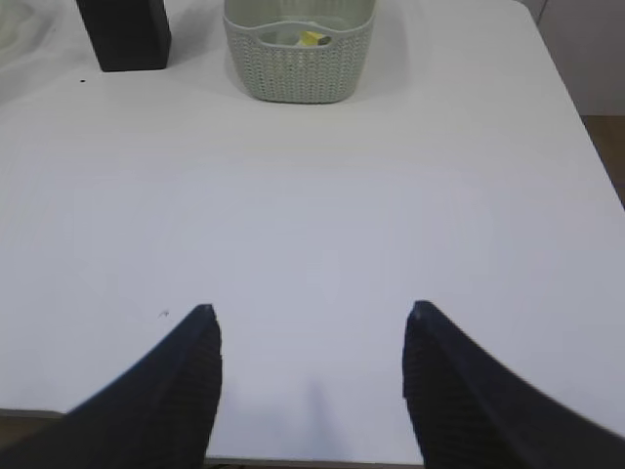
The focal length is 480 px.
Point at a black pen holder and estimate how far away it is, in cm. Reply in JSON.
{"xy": [125, 33], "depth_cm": 52.6}
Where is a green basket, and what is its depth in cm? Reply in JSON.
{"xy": [300, 54], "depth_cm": 46.4}
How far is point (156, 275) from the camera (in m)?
0.388
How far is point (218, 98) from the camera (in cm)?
52.9
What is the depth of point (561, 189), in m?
0.446
